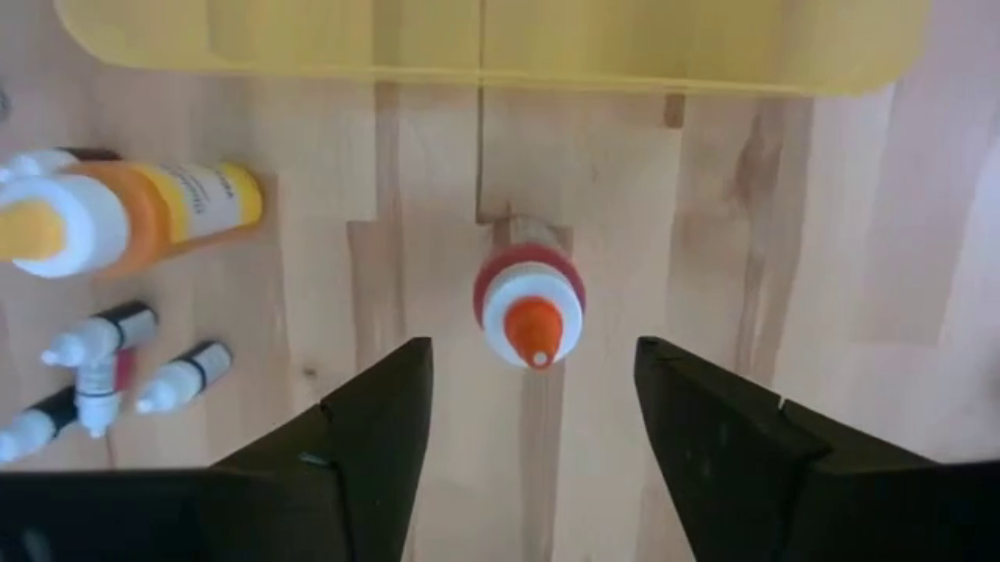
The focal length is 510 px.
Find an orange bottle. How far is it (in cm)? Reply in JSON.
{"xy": [116, 216], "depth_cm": 14.1}
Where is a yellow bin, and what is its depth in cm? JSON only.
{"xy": [744, 46], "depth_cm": 20.9}
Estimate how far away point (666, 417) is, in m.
0.097
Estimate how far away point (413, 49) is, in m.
0.211
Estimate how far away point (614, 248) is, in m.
0.230
